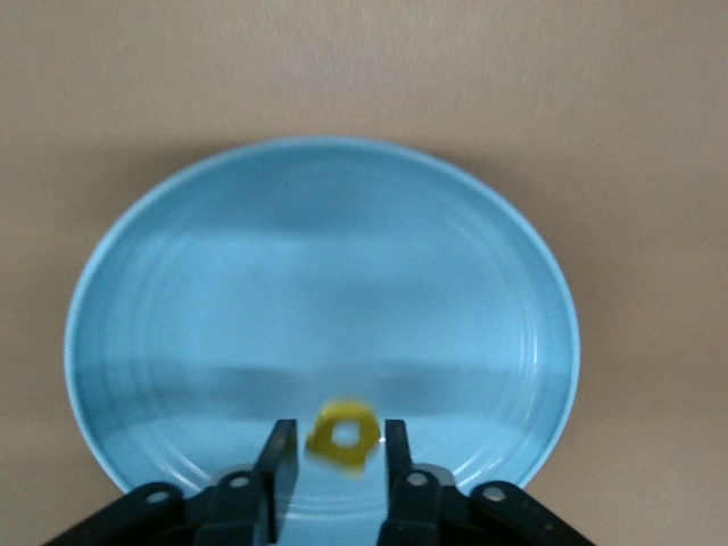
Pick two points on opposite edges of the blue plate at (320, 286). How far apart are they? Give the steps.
Real size: about 18.9 cm
Opposite edges: (65, 341), (579, 341)
Size in pixels = 579 - 65 = 514 px
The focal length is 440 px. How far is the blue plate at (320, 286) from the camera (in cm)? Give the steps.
Depth = focal length * real size / size in pixels = 440 * 18.9 / 514 = 16.2 cm
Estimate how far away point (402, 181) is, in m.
0.15
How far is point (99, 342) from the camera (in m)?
0.17
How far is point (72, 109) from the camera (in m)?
0.15
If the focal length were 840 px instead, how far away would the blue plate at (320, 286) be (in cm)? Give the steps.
Depth = focal length * real size / size in pixels = 840 * 18.9 / 514 = 30.9 cm
